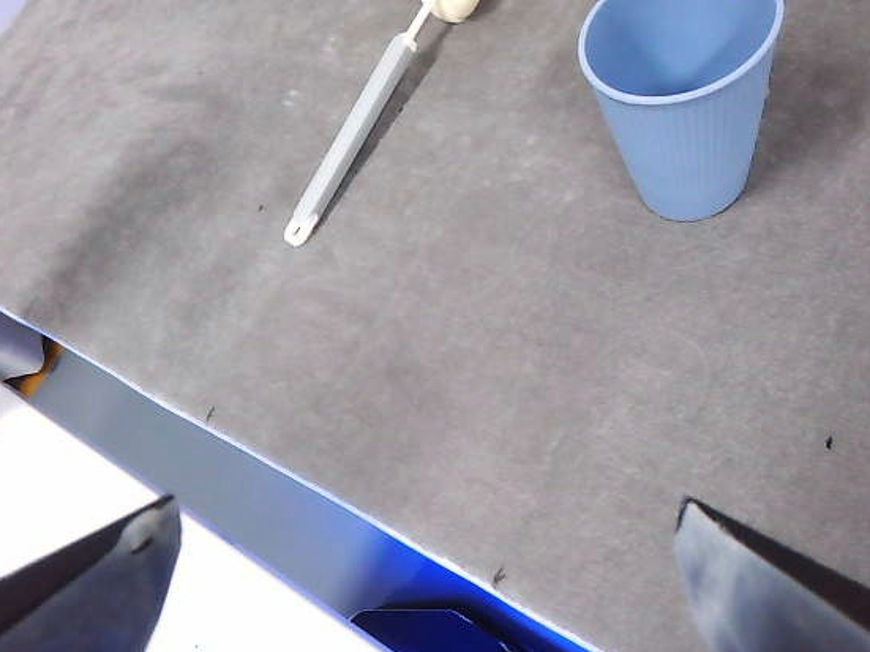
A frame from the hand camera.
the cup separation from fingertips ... 31 cm
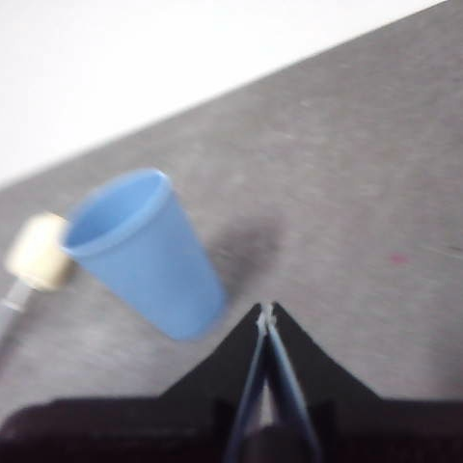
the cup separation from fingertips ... 15 cm
